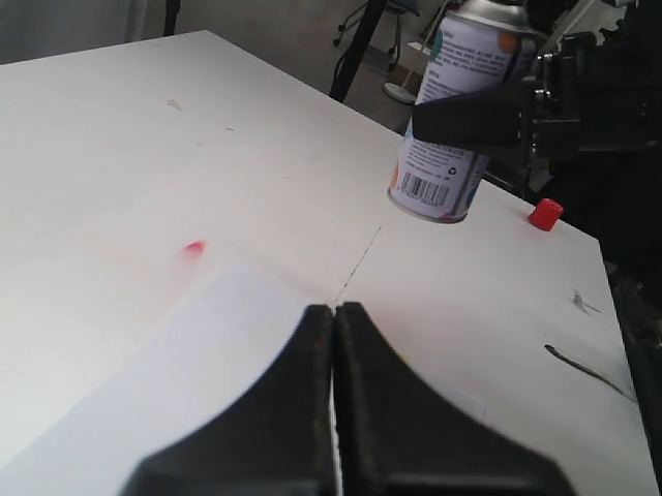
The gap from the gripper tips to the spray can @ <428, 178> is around 18.1 centimeters.
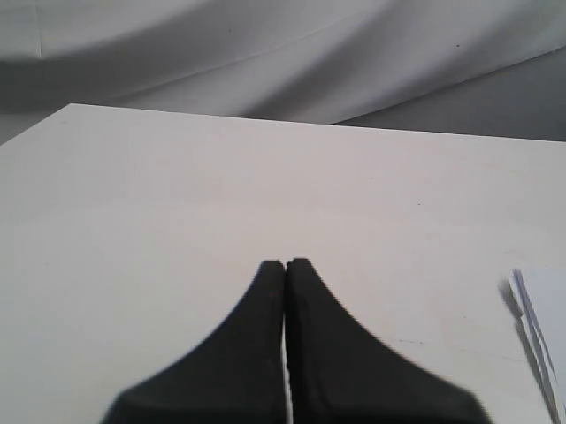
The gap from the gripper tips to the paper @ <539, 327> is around 29.7 centimeters.
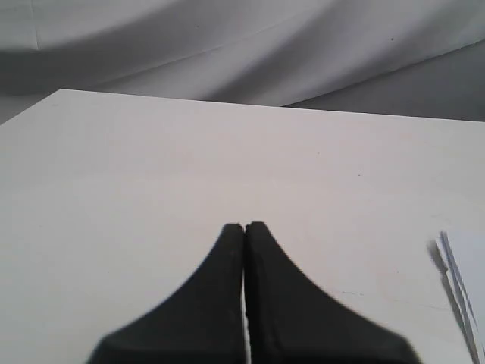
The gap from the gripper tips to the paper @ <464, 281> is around 29.7 centimeters.
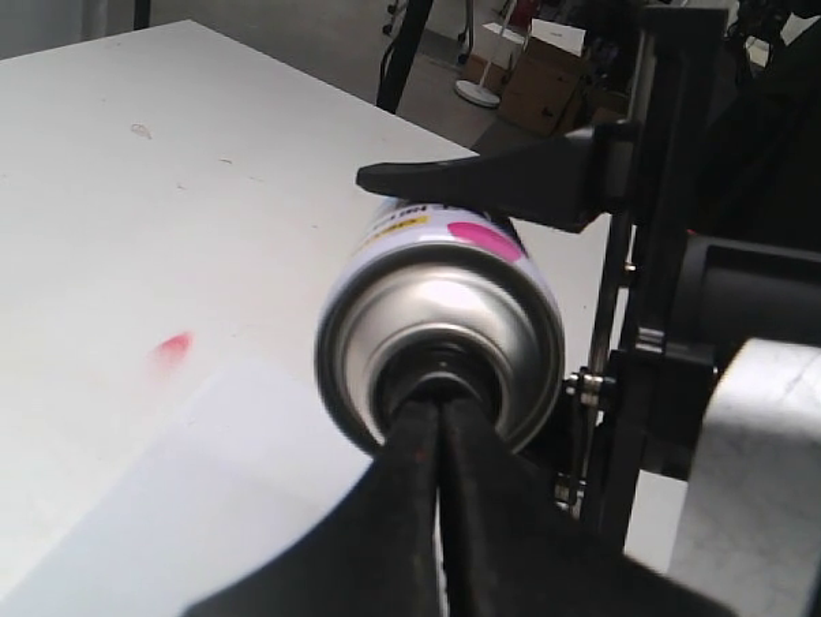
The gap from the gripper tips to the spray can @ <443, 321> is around 3.4 centimeters.
